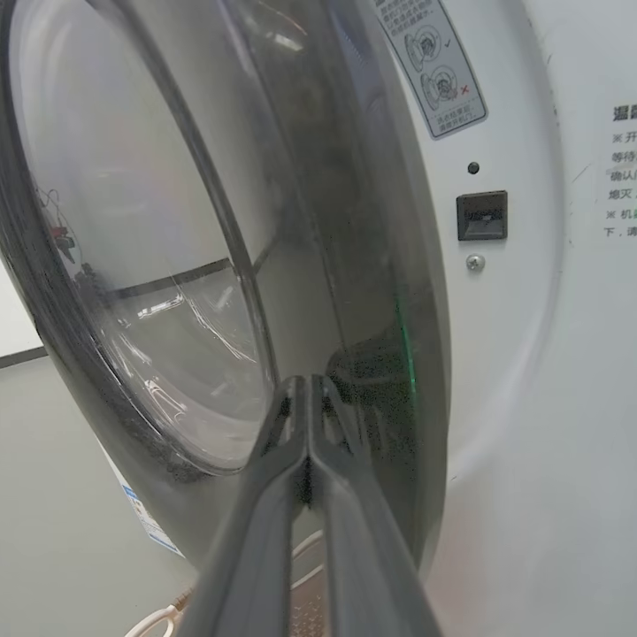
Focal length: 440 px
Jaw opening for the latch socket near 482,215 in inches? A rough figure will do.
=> 1 inch
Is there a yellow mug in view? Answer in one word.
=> No
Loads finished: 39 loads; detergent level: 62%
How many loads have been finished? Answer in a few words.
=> 39 loads
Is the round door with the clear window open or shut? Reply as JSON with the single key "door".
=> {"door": "open"}
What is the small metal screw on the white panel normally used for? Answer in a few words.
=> Fastening parts together
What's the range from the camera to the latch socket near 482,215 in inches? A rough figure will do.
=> 8 inches
